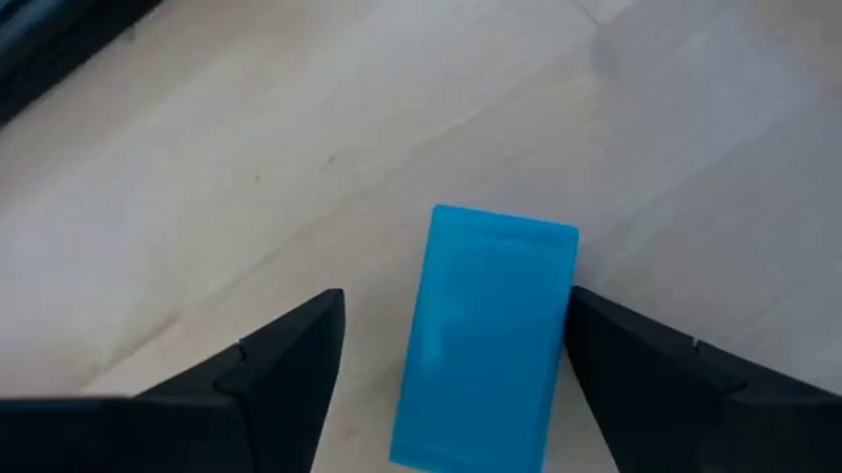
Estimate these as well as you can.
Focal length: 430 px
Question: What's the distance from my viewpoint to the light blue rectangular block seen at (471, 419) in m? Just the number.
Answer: 0.089

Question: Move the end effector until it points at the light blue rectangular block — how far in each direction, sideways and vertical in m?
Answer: 0.001 right, then 0.012 down

